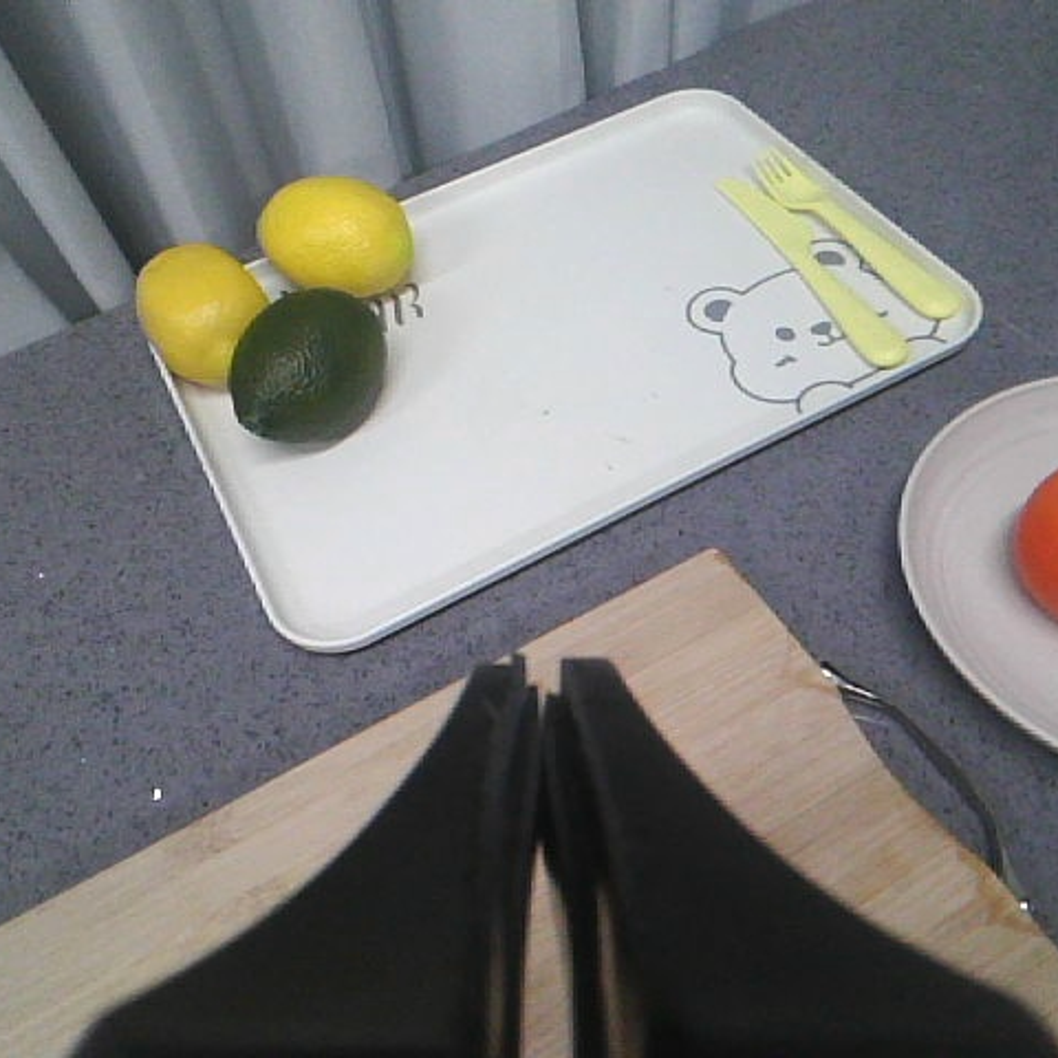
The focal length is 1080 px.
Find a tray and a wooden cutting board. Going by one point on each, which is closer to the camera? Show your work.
Tray: pixel (605, 340), depth: about 56.3 cm
Wooden cutting board: pixel (717, 671), depth: about 42.4 cm
Depths: 42.4 < 56.3
Answer: wooden cutting board
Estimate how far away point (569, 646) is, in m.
0.437
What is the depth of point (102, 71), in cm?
55.8
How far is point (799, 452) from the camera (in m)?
0.508
